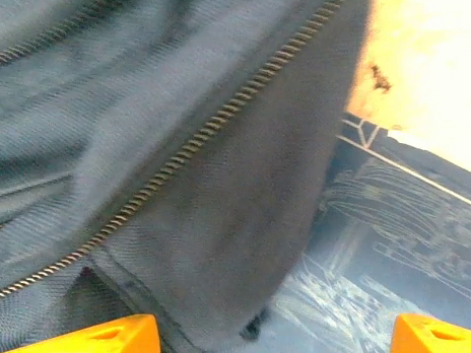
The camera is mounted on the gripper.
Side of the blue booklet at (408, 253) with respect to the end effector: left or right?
right

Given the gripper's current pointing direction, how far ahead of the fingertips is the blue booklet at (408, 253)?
0.037 meters

